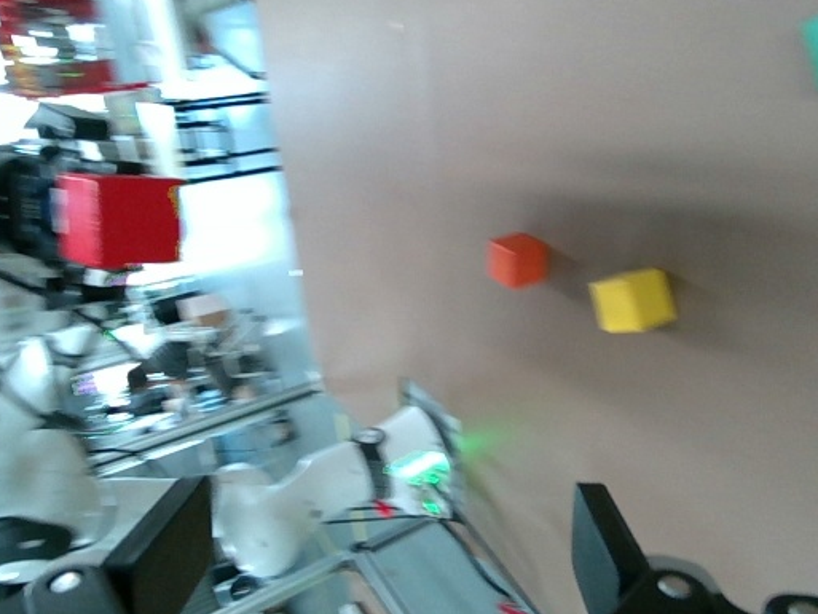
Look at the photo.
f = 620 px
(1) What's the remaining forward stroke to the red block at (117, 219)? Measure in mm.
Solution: 210 mm.
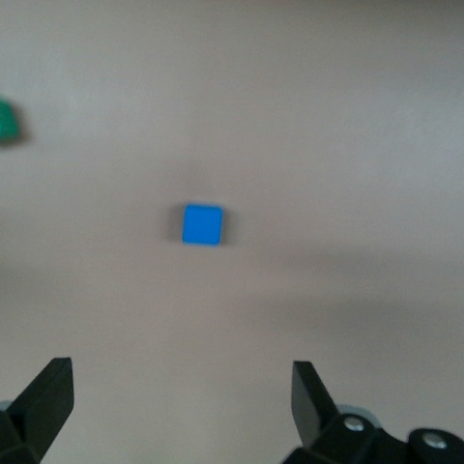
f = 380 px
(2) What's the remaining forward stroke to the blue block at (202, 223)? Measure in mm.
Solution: 335 mm.
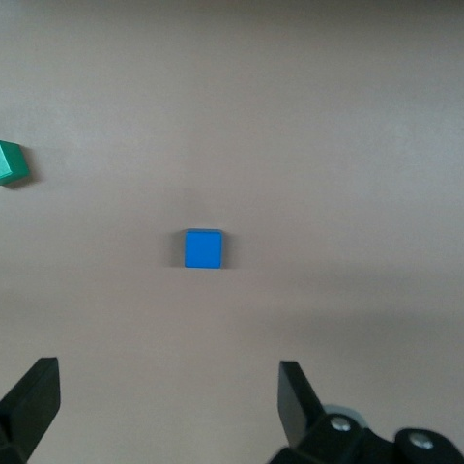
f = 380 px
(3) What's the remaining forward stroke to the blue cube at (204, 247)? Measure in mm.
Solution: 349 mm.
